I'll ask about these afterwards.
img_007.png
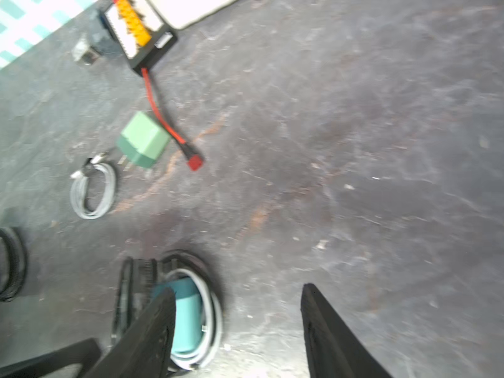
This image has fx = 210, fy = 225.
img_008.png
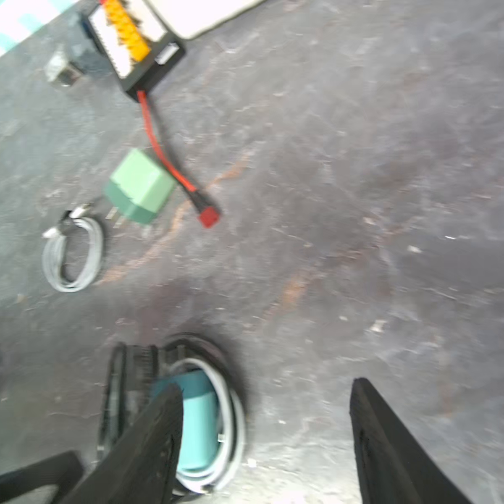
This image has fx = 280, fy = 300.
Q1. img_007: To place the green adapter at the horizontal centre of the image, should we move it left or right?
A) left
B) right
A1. B)

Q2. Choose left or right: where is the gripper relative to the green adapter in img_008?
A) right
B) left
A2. A)

